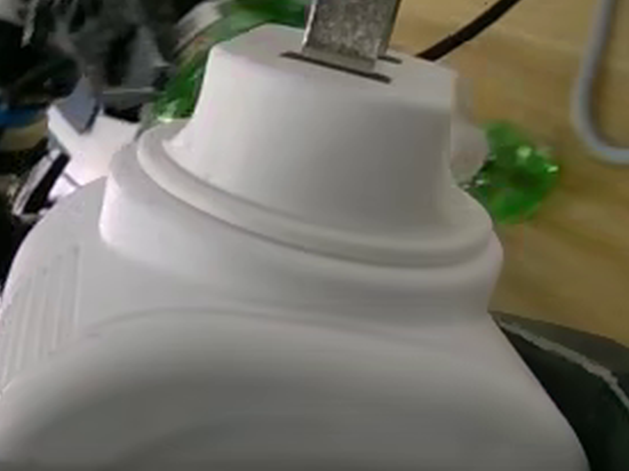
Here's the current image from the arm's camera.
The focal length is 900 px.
> Determine whether the spot at 325,120 is positioned at a distance of less than 3.6 inches from the camera.
Yes.
> depth from camera for the spot at 367,410
Answer in inches. A rough figure will do. Don't use digits.
Three inches.
> Need depth of the spot at 24,101 from the camera. Answer in inches. A rough figure will do. Don't use digits.
Thirteen inches.
> How much distance lies between the spot at 145,334 and the spot at 591,46, point to point? Answer in inches. A rough figure will do. Don't use digits.
Sixteen inches.
